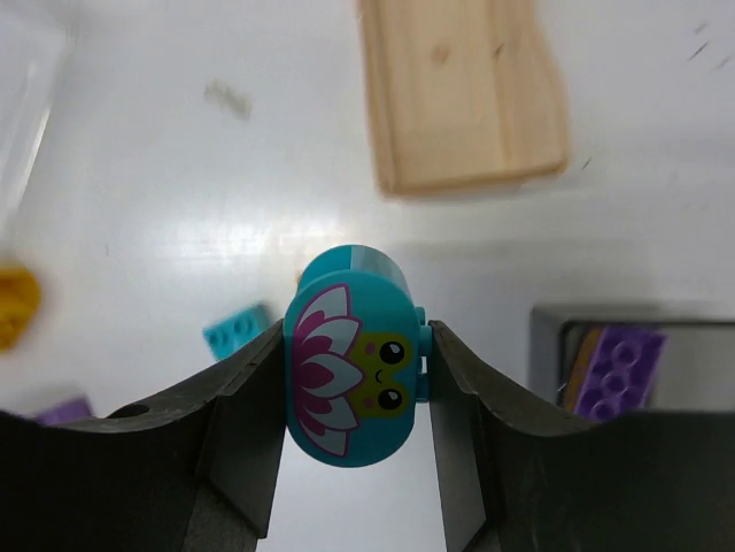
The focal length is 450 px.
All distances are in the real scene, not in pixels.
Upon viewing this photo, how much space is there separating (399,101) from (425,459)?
0.680 feet

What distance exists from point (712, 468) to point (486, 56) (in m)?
0.26

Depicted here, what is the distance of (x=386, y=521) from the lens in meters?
0.27

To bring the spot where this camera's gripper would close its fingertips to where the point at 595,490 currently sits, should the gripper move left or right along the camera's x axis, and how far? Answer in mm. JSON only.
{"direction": "right", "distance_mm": 25}

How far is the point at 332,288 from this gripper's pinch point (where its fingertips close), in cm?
3.2

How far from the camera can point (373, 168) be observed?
25.7cm

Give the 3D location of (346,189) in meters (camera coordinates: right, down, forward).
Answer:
(-0.018, -0.048, 0.259)

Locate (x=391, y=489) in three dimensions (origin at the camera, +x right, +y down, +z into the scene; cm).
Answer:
(0.8, 13.0, 26.9)

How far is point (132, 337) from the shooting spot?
275 mm

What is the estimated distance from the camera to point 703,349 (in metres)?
0.25

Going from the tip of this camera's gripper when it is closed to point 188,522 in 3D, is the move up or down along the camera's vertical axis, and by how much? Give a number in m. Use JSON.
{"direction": "down", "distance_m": 0.020}

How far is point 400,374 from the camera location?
12.7cm

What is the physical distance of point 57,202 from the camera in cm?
27.3

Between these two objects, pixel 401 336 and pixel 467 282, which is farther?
pixel 467 282

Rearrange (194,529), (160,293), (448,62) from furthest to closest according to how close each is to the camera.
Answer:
(160,293) > (448,62) > (194,529)

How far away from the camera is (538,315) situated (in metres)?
0.25

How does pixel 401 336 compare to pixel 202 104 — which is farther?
pixel 202 104

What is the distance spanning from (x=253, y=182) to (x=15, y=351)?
18.8 centimetres

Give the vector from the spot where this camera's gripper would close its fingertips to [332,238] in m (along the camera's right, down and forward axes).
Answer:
(-0.020, -0.039, 0.113)

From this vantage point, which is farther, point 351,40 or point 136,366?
point 136,366

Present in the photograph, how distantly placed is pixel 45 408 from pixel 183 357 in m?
0.10

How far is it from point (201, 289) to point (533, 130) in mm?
212

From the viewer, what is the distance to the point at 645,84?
0.24 m

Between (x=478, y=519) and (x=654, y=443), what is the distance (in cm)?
4.6

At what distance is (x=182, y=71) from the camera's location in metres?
0.26

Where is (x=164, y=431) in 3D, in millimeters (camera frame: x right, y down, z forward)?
(-28, 21, 60)

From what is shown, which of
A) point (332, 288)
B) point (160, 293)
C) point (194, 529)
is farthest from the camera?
point (160, 293)
